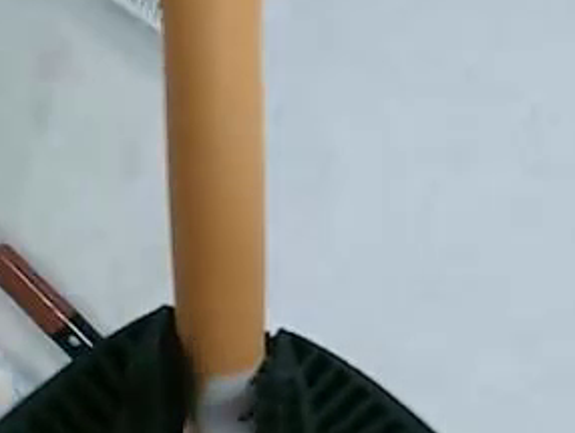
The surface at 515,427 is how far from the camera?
It's roughly 35 centimeters from the lens.
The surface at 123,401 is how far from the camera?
It's roughly 12 centimeters from the lens.
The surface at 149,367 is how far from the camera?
It's roughly 12 centimeters from the lens.
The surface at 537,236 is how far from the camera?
It's roughly 34 centimeters from the lens.
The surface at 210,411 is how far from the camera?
It's roughly 13 centimeters from the lens.
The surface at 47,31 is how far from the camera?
It's roughly 27 centimeters from the lens.
